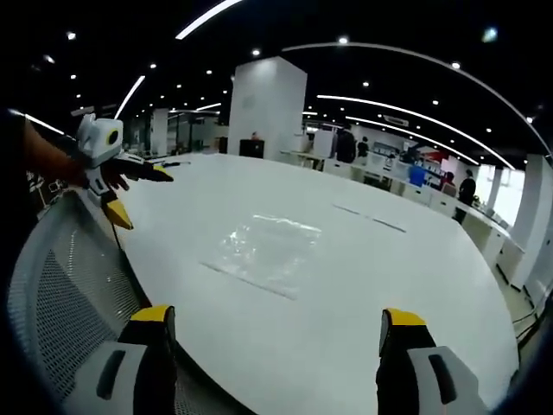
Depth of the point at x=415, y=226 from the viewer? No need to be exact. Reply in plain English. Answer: Roughly 54 centimetres.
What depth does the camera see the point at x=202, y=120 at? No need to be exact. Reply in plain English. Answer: Roughly 475 centimetres from the viewpoint.
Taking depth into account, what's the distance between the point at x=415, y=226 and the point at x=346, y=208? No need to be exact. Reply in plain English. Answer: My estimate is 29 centimetres.
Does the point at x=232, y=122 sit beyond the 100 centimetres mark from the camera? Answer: Yes.
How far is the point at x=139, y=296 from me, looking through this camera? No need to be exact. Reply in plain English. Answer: Maybe 19 centimetres.
